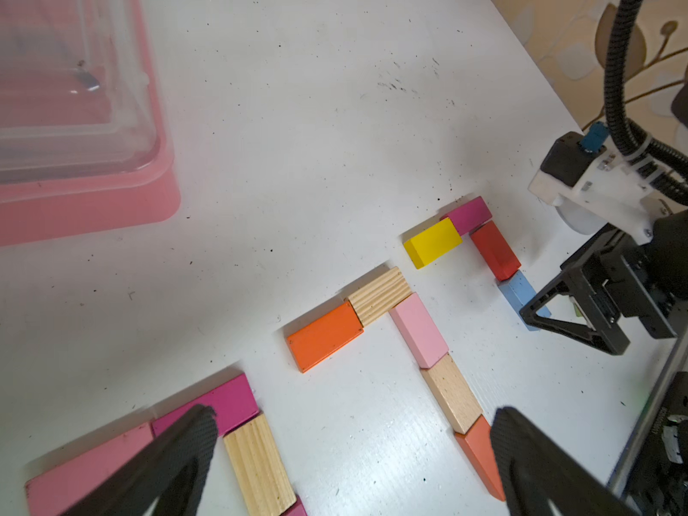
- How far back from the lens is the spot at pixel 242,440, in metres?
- 0.199 metres
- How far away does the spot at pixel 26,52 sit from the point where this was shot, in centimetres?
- 12.2 centimetres
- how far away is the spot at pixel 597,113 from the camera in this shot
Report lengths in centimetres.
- 49.6 centimetres
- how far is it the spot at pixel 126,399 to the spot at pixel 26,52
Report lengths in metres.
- 0.186 metres
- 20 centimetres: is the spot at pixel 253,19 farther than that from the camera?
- Yes
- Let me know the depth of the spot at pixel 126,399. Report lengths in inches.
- 7.9 inches
